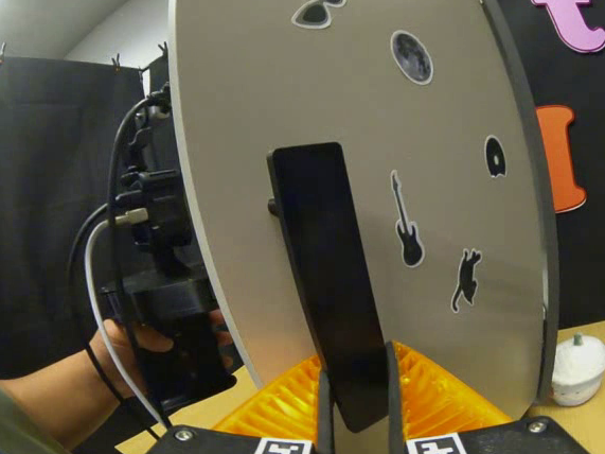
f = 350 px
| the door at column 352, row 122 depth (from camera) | 15.0 cm |
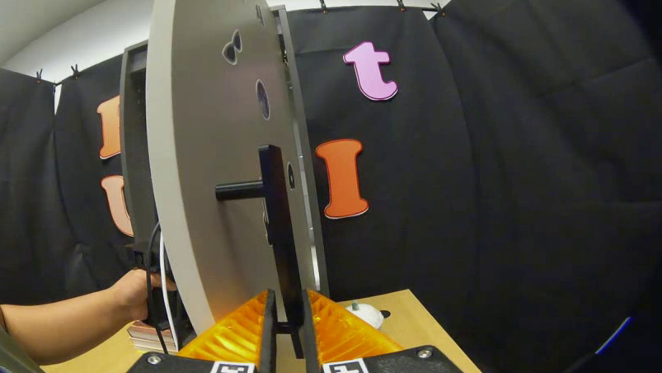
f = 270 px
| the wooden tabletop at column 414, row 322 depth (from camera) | 71.0 cm |
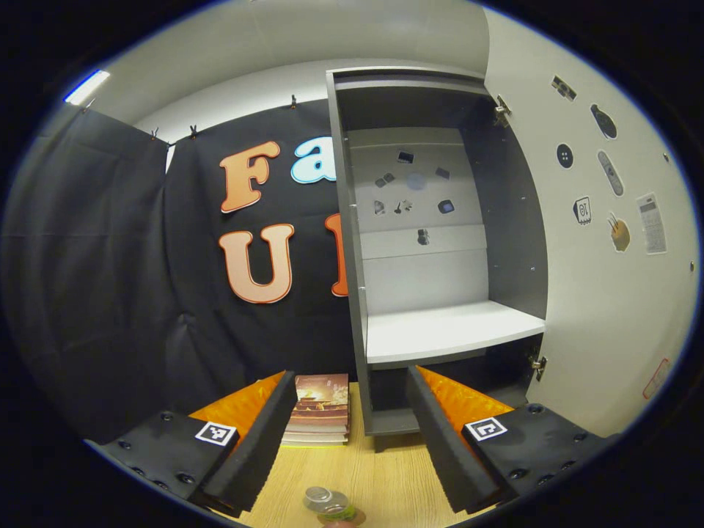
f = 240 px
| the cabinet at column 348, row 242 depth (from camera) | 32.0 cm |
